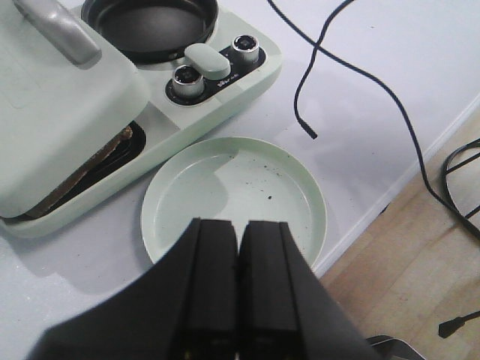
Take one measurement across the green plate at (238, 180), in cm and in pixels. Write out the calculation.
Real span: about 18.2 cm
Edge pixels: (144, 198), (323, 203)
Span in the image = sqrt((323 - 144)^2 + (203 - 198)^2) = 179 px
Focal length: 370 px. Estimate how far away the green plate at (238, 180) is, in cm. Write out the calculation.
Distance = focal length * real span / span in the image = 370 * 18.2 / 179 = 37.6 cm
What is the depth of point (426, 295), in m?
1.111
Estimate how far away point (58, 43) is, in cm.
30.0
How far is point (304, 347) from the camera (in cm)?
6.5
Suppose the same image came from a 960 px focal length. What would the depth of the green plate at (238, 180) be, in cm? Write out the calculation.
Distance = focal length * real span / span in the image = 960 * 18.2 / 179 = 97.6 cm
